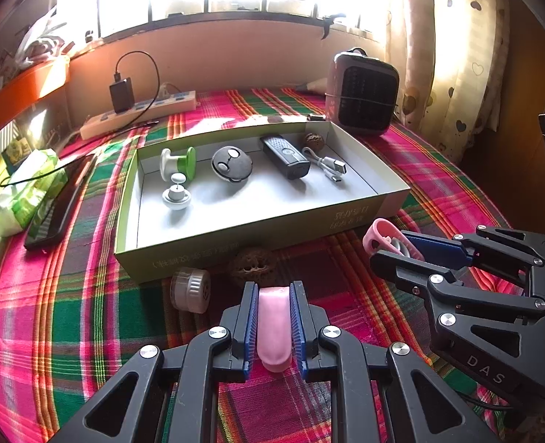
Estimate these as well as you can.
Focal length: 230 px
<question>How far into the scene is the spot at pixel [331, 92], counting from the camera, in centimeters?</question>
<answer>29.2 cm.</answer>
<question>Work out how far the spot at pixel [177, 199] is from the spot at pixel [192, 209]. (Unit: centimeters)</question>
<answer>1.7 cm.</answer>
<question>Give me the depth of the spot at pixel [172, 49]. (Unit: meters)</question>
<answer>0.388 m.</answer>
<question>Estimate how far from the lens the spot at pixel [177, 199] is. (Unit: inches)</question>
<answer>7.1 in.</answer>
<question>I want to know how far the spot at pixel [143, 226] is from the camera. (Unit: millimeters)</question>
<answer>174 mm.</answer>
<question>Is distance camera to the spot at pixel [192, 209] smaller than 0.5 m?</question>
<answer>Yep.</answer>
